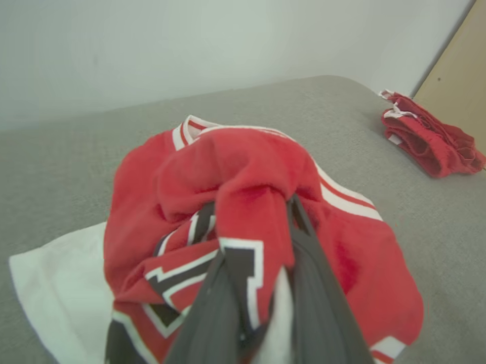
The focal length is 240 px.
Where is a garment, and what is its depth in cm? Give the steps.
Position in the image: (433, 140)
Endpoints: (414, 158), (438, 120)
Apparent span = sqrt((438 - 414)^2 + (158 - 120)^2) = 45 px
Real span: about 6.0 cm
Distance from the camera = focal length * real span / apparent span = 240 * 6.0 / 45 = 32.0 cm
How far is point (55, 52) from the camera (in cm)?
33.9
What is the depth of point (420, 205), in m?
0.300
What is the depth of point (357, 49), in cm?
72.0
